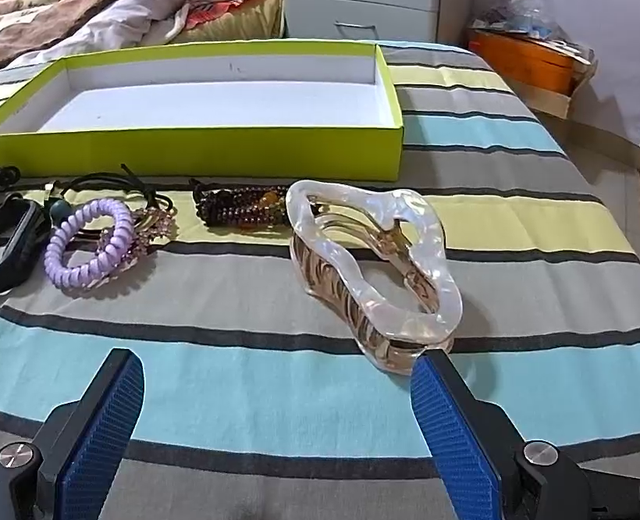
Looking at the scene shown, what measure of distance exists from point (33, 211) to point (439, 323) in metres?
0.20

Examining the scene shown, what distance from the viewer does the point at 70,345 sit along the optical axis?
0.18 m

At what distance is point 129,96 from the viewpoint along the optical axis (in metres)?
0.35

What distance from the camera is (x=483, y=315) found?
0.643 feet

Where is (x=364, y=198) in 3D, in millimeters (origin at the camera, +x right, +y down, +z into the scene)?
(18, -25, 198)

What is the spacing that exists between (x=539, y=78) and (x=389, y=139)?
1.08 metres

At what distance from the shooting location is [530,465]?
75 mm

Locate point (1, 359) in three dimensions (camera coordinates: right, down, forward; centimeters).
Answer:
(-13.2, 4.4, 16.7)

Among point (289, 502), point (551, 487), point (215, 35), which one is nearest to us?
point (551, 487)

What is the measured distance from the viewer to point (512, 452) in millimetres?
79

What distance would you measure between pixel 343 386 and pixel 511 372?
66 millimetres

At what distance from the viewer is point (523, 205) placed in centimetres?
25.4

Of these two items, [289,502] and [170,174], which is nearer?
[289,502]

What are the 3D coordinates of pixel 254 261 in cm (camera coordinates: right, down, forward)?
(-3.0, 0.1, 21.9)

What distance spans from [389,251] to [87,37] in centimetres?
73.1

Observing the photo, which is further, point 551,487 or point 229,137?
point 229,137

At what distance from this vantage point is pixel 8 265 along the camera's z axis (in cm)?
19.2

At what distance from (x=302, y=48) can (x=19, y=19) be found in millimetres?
1027

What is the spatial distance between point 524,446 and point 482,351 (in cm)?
10.6

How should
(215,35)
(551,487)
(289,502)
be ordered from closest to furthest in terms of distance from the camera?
(551,487), (289,502), (215,35)

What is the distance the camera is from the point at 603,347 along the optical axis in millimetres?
181

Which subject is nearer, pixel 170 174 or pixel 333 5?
pixel 170 174

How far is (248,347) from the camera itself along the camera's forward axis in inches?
7.20
